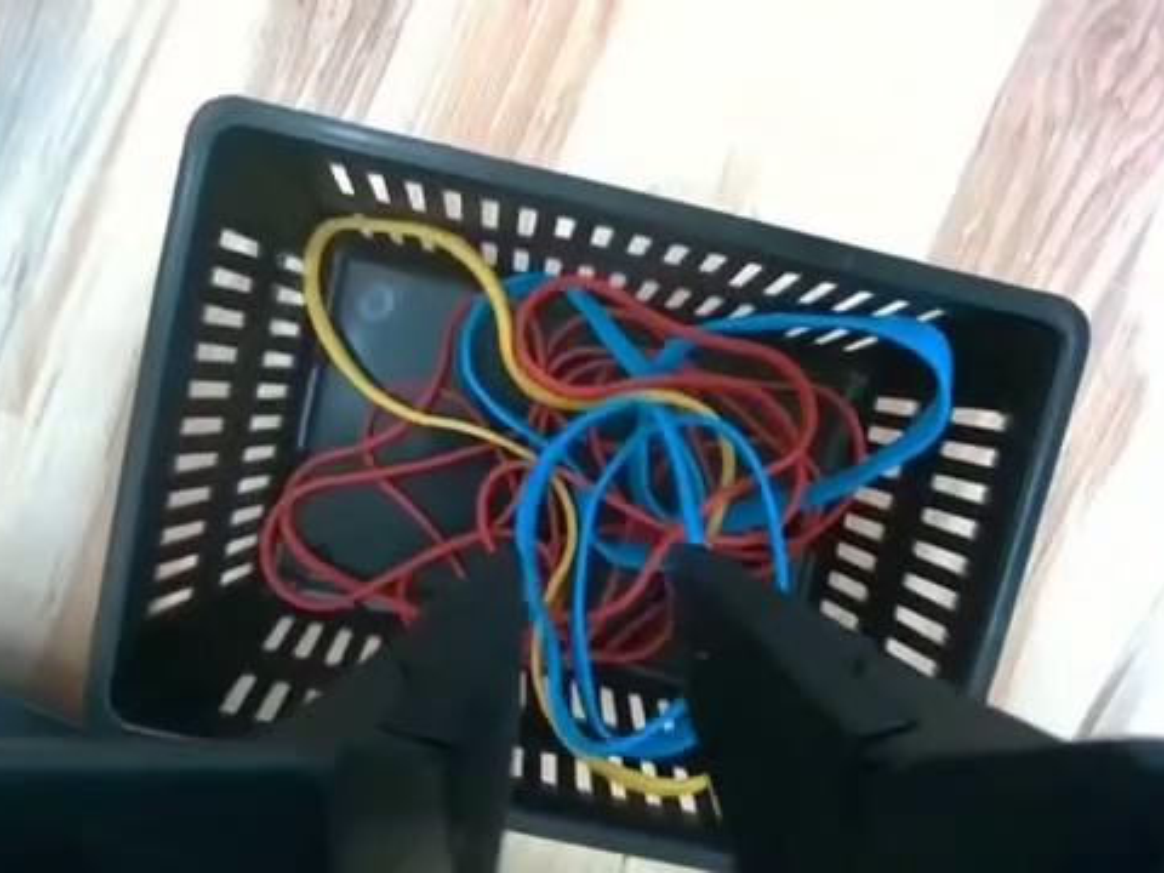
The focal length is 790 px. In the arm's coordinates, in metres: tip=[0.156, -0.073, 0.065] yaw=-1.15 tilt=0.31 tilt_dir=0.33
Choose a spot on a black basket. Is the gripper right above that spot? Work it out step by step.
Black basket: pixel (1002, 522)
Spot straight below the gripper: (573, 520)
Error right in the image: about 0.075 m
Error up in the image: about 0.004 m
Image right, in the arm's axes = (cos(yaw), sin(yaw)) = (cos(-1.15), sin(-1.15)) = (0.408, -0.913)
Image up, in the arm's axes = (-sin(yaw), cos(yaw)) = (0.913, 0.408)
Move = error right * image right + error up * image up = 0.075 * (0.408, -0.913) + 0.004 * (0.913, 0.408) = (0.034, -0.067) m
New position = tip + move = (0.156, -0.073) + (0.034, -0.067) = (0.190, -0.140) m
Length of the move = sqrt(0.034^2 + (-0.067)^2) = 0.075 m
Lined up (within 0.02 m)? 0.075 >= 0.02, so no
